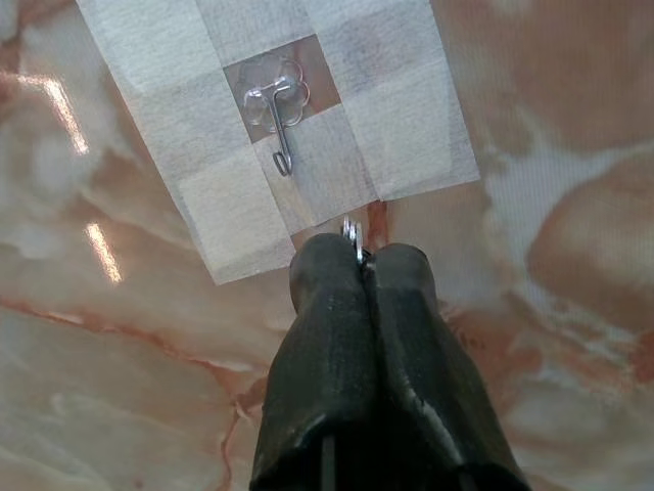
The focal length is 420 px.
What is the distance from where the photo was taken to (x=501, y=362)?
171mm

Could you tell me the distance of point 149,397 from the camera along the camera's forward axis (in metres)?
0.184

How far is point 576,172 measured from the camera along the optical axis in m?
0.140

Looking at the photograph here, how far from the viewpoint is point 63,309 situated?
0.167 m

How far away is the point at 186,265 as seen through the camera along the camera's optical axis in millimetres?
158

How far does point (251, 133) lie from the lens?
138 millimetres

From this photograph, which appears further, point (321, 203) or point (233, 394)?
point (233, 394)

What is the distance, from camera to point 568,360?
17.0 centimetres

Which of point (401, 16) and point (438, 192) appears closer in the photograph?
point (401, 16)

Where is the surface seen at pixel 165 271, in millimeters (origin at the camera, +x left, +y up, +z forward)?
(65, -9, 159)

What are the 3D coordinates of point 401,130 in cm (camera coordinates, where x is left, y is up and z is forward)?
(-2.3, 3.9, 13.7)

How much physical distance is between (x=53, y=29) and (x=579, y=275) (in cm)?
20.0

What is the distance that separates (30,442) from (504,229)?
23.6cm

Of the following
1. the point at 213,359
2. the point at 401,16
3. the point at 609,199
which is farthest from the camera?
the point at 213,359

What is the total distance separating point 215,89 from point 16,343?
0.460 ft

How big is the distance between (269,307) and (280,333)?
0.013 metres

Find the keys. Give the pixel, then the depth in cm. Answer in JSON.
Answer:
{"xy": [353, 238], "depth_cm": 11.7}

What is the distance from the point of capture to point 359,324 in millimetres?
70
